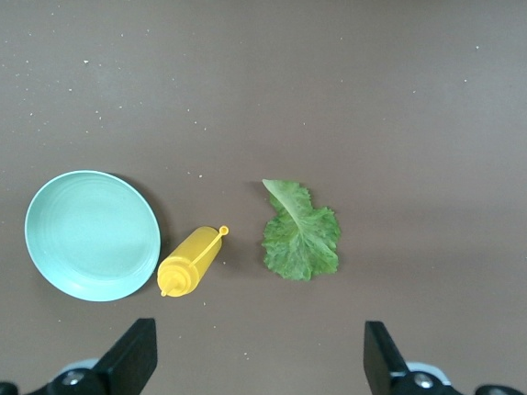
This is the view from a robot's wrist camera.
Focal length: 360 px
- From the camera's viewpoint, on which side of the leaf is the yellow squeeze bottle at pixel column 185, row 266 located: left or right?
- left
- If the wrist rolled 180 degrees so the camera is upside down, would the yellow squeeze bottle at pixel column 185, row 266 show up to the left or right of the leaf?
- right
